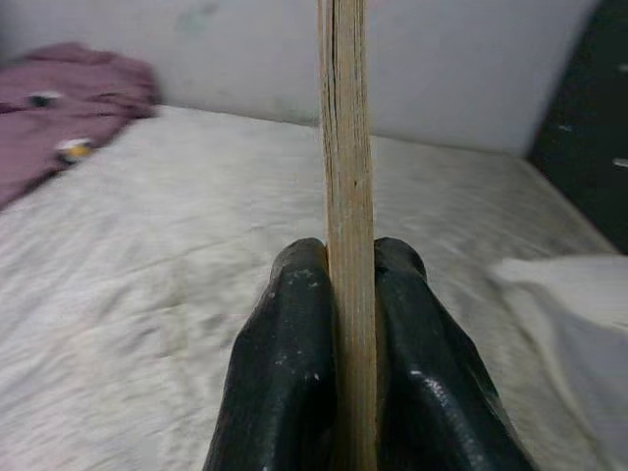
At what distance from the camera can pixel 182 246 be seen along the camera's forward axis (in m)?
0.705

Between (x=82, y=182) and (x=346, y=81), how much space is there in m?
0.926

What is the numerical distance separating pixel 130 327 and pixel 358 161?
21.89 inches

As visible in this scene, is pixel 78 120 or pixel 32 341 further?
pixel 78 120

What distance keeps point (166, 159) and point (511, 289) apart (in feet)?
2.661

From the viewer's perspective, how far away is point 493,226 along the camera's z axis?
907 millimetres

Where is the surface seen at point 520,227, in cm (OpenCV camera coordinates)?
(46.9, -1.6, 91.9)

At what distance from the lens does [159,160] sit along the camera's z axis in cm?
96.9

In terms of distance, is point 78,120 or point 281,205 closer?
point 281,205

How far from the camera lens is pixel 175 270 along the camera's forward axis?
0.650 m

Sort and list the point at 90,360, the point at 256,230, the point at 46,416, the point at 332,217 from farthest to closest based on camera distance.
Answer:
the point at 256,230 → the point at 90,360 → the point at 46,416 → the point at 332,217

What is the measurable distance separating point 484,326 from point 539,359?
0.286 feet

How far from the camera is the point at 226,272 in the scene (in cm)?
66.4

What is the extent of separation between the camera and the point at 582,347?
0.501 metres

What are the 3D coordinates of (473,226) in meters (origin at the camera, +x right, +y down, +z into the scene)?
(0.350, -0.017, 0.895)

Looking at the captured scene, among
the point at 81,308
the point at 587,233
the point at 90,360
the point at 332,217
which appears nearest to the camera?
the point at 332,217

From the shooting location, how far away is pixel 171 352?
1.695ft

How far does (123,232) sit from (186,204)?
5.65 inches

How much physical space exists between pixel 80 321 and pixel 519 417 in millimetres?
593

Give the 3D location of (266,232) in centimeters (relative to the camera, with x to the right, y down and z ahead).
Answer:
(-10.0, -0.4, 77.6)

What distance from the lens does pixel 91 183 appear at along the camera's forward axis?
849 mm

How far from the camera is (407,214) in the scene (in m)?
0.903

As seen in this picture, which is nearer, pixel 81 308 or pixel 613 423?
pixel 613 423
